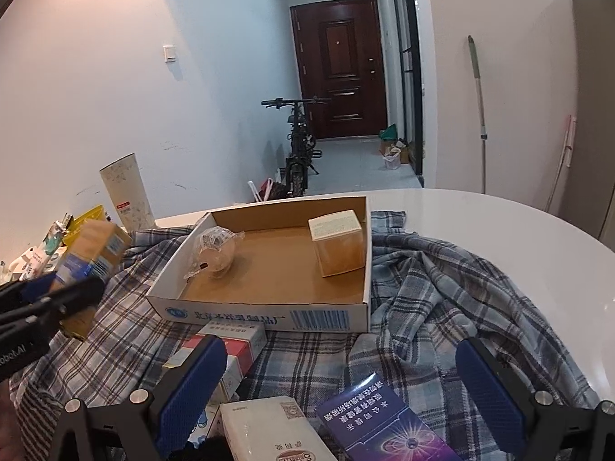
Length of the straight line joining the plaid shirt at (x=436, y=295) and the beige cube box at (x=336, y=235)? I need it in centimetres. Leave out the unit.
11.3
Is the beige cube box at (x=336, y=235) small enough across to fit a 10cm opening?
Yes
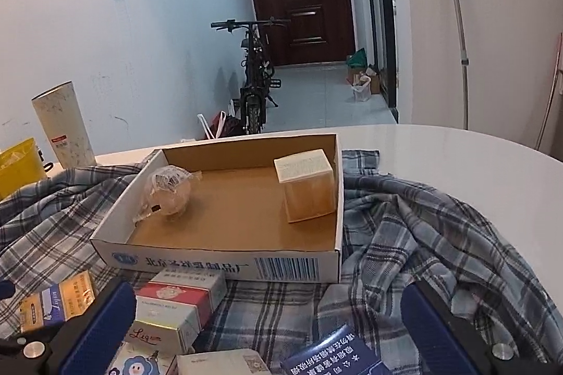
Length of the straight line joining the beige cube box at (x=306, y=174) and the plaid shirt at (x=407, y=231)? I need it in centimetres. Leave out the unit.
10.4
